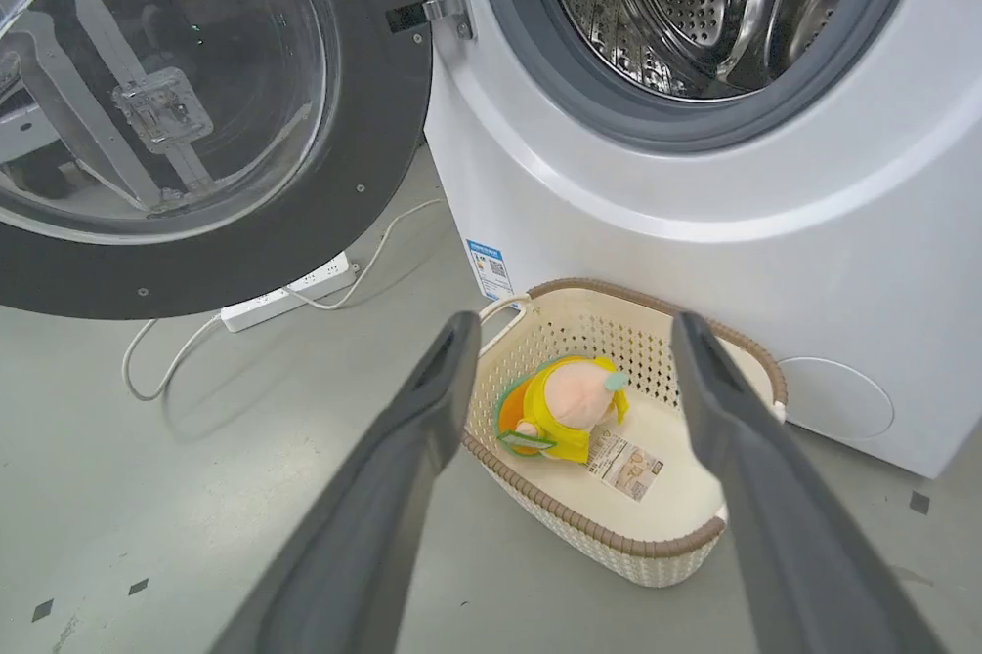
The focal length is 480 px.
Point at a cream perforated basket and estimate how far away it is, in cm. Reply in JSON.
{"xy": [606, 328], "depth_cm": 57.3}
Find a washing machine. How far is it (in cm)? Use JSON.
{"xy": [814, 140], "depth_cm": 34.3}
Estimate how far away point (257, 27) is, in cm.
37.3
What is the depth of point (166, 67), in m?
0.353
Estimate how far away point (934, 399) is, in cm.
39.2
